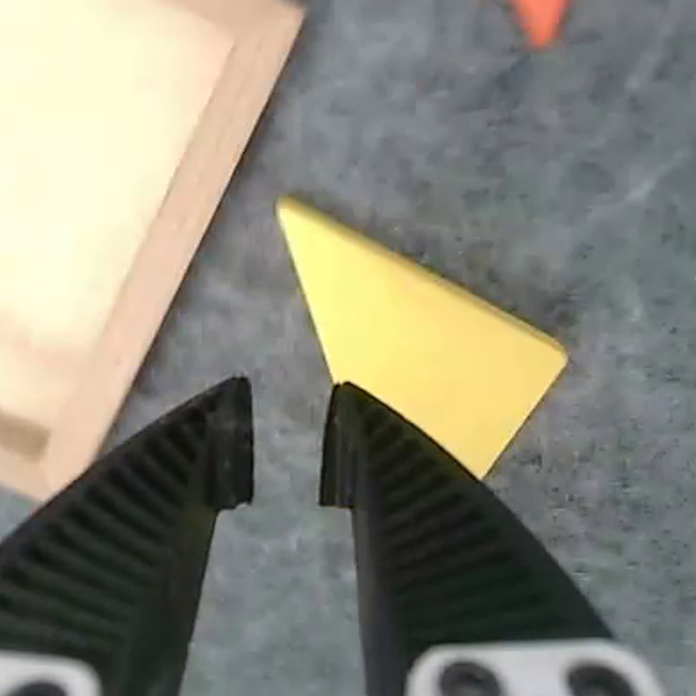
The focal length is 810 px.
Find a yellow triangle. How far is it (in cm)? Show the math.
Location: (418, 336)
Edge pixels: (293, 262), (528, 416)
Apparent size = √((528 - 293)² + (416 - 262)²) = 281 px
True size ≈ 6.2 cm
Depth = focal length × true size / apparent size = 810 × 6.2 / 281 = 17.9 cm
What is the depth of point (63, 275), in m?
0.174
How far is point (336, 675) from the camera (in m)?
0.211
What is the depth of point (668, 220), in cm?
17.4
